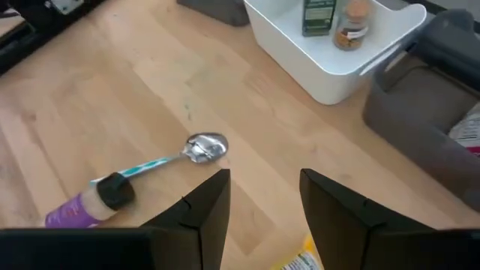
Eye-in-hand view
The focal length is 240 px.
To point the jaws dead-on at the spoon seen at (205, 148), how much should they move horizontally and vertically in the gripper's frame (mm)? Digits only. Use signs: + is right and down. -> (-58, 74)
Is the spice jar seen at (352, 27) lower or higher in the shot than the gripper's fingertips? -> higher
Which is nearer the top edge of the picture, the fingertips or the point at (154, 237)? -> the fingertips
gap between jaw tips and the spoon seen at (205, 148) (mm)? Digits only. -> 226
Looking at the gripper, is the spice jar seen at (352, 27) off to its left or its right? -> right
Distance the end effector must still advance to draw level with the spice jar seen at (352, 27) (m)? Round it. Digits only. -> 0.25
